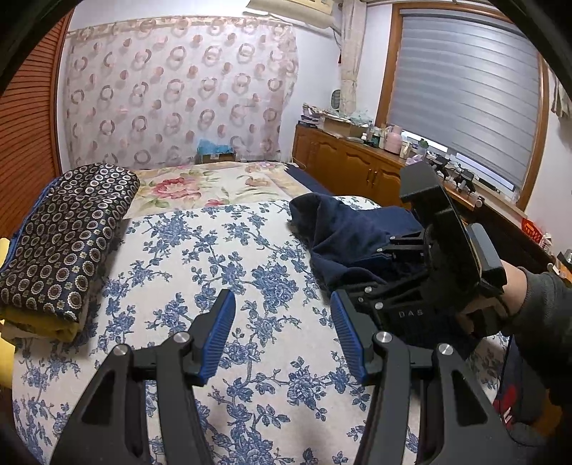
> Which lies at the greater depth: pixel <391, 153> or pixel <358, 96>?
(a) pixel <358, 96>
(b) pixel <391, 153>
(a) pixel <358, 96>
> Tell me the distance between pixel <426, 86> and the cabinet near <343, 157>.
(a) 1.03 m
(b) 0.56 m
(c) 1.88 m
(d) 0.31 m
(a) 1.03 m
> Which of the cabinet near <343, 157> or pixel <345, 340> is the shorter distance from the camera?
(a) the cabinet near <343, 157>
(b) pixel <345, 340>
(b) pixel <345, 340>
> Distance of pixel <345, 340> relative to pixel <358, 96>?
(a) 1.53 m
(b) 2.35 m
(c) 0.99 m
(b) 2.35 m
